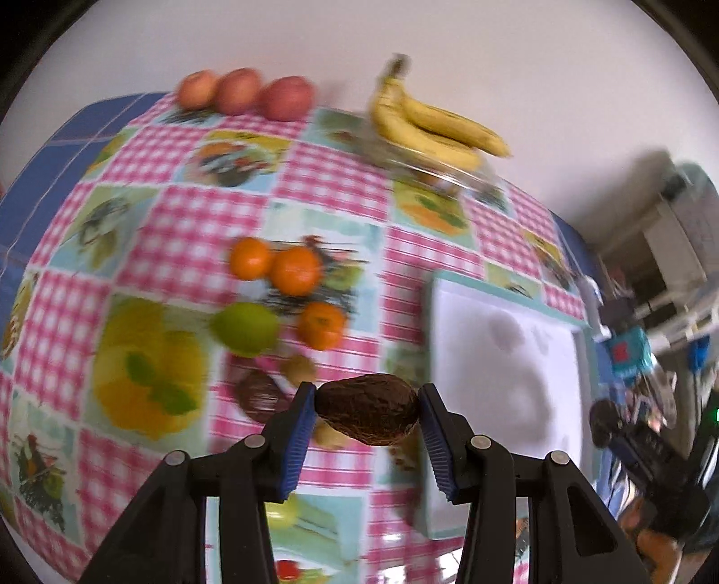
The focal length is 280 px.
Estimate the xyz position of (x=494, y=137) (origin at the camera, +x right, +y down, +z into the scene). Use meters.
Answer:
(0.178, -0.246, 0.289)

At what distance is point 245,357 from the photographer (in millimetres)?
189

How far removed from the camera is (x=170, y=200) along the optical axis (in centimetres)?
20.9

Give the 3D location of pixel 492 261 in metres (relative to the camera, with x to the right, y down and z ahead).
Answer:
(0.158, -0.067, 0.310)

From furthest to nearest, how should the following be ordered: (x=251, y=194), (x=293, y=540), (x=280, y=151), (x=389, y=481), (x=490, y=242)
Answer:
(x=490, y=242) > (x=280, y=151) > (x=251, y=194) > (x=389, y=481) > (x=293, y=540)

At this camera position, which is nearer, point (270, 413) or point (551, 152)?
point (270, 413)

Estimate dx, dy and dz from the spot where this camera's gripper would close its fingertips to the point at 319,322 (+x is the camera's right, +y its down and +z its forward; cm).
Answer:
(-3.1, -3.0, 5.9)

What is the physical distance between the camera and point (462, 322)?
0.860 feet

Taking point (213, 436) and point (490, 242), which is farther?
point (490, 242)

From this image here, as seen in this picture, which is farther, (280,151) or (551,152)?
(551,152)

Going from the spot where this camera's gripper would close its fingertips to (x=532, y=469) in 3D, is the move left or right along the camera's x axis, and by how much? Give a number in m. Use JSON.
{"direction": "right", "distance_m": 0.050}

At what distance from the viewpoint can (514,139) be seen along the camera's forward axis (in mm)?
366

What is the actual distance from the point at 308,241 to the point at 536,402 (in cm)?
29.9

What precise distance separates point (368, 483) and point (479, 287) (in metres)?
0.208

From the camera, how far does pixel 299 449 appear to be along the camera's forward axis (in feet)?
0.260

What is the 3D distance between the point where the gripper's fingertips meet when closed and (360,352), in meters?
0.090

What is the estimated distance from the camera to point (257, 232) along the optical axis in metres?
0.229

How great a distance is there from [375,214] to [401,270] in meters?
0.068

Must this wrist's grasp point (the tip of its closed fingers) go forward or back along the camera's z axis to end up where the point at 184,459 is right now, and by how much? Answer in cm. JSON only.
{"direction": "back", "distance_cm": 7.1}

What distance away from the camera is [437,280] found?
9.25 inches

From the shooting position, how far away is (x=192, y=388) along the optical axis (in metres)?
0.166

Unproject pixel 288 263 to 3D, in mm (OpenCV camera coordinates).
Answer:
(-56, -39, 197)

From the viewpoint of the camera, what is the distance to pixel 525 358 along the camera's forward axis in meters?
0.276

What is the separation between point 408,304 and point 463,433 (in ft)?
0.600

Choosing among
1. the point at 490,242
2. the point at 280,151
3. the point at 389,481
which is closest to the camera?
the point at 389,481

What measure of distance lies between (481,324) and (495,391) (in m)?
0.071

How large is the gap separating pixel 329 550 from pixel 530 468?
0.174m
